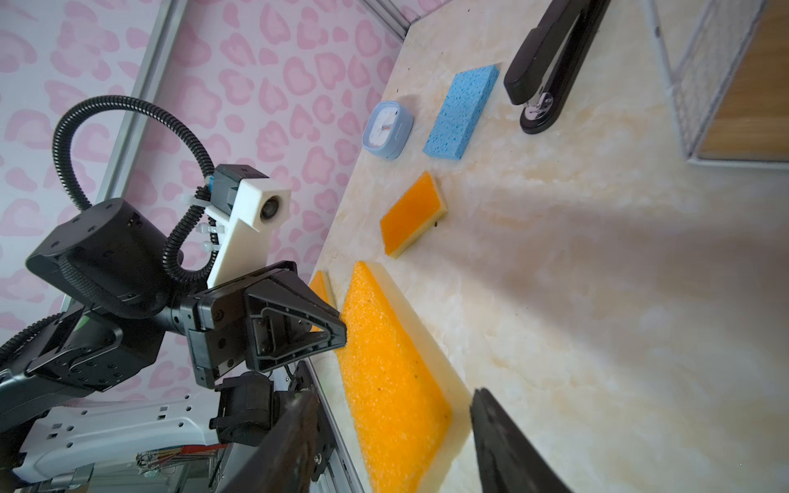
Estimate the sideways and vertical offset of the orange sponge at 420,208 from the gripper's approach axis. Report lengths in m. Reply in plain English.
The alignment correction needed for the orange sponge at 420,208 in the gripper's own frame is 0.044 m right and 0.042 m down.
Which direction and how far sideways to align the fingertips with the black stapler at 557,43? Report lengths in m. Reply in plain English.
The arm's lateral step to align the jaws with the black stapler at 557,43 is 0.160 m right.
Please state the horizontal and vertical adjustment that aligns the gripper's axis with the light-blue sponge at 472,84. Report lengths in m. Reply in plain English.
The alignment correction needed for the light-blue sponge at 472,84 in the end effector's frame is 0.115 m right and 0.105 m up.
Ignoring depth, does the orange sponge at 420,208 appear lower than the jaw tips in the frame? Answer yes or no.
No.
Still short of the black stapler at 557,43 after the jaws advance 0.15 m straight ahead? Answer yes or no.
yes
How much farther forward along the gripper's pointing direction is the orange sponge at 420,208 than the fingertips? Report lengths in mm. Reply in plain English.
The forward distance from the fingertips along the gripper's axis to the orange sponge at 420,208 is 312 mm.
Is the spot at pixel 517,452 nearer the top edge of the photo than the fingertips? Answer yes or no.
No.
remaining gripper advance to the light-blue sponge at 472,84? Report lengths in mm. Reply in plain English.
Along the tool axis, the light-blue sponge at 472,84 sits beyond the tool tip by 373 mm.
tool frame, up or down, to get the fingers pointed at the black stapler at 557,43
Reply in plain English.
To aim directly at the black stapler at 557,43, the end effector must shift, in its own frame, up.
